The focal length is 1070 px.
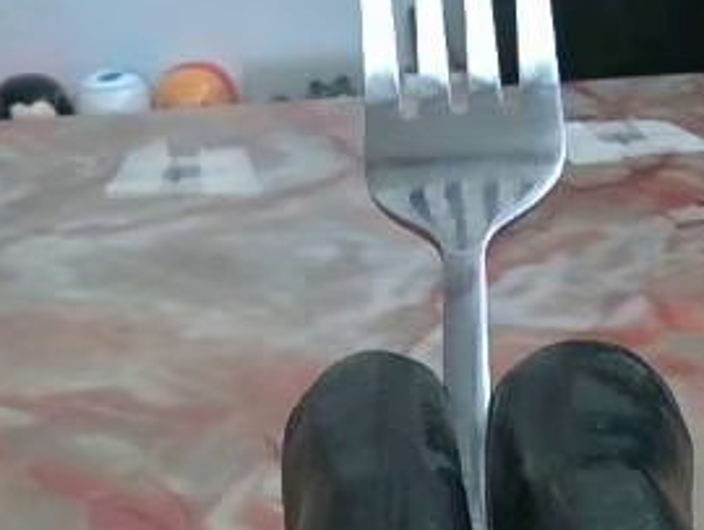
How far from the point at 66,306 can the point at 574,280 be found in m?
0.236

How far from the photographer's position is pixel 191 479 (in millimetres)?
346

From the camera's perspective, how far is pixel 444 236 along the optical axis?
0.123 m

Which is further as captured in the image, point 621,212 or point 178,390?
point 621,212

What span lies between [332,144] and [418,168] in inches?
24.70

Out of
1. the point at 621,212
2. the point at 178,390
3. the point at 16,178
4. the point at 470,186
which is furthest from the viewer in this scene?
the point at 16,178

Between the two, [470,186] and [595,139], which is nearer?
[470,186]

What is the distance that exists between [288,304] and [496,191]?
1.188 ft

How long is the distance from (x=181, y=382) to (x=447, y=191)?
0.304 meters

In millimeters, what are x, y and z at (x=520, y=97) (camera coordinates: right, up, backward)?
(20, 20, -130)

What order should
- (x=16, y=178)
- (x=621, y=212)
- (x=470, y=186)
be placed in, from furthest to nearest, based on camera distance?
(x=16, y=178) > (x=621, y=212) > (x=470, y=186)

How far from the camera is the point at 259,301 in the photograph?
0.488m

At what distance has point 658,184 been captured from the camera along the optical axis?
2.044 feet

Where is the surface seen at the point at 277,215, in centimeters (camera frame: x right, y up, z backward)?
(-4.2, 2.7, -61.1)

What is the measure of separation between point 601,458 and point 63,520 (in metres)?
0.277

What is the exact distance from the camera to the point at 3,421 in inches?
15.47

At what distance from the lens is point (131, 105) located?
132.7 cm

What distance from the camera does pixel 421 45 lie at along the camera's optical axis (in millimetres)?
140

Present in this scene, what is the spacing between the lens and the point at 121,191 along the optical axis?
67.6cm

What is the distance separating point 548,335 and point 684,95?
47.6cm

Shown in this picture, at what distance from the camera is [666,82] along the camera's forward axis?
2.909ft

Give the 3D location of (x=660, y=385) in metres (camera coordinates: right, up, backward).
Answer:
(0.029, -0.011, -0.098)

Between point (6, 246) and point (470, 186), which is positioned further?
point (6, 246)
